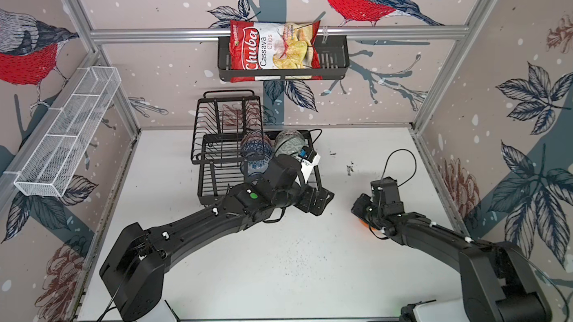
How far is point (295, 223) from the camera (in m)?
0.963
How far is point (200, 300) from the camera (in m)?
0.819
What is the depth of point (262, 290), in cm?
83.1
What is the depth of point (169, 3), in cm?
91.8
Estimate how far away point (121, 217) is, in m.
0.995
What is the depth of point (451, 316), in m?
0.541
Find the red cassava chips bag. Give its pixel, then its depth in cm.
(254, 45), 90.7 cm
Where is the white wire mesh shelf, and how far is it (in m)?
(53, 162), 0.730 m
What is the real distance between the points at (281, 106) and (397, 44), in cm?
47.5
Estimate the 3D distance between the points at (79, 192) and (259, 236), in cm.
57.9
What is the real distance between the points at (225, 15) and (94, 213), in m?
0.788
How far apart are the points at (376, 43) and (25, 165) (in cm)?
107.2
